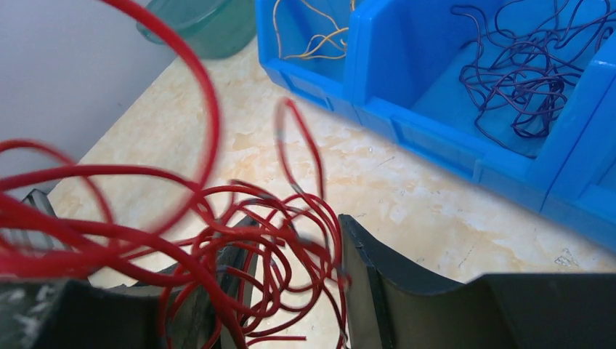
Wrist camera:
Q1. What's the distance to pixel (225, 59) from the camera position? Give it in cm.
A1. approximately 52 centimetres

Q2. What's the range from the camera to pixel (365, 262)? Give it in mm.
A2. approximately 88 millimetres

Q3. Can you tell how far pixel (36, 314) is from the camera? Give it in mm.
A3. approximately 30 millimetres

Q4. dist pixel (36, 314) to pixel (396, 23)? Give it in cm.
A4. approximately 26 centimetres

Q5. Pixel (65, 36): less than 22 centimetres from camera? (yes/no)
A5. no

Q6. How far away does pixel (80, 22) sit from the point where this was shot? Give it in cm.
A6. approximately 53 centimetres

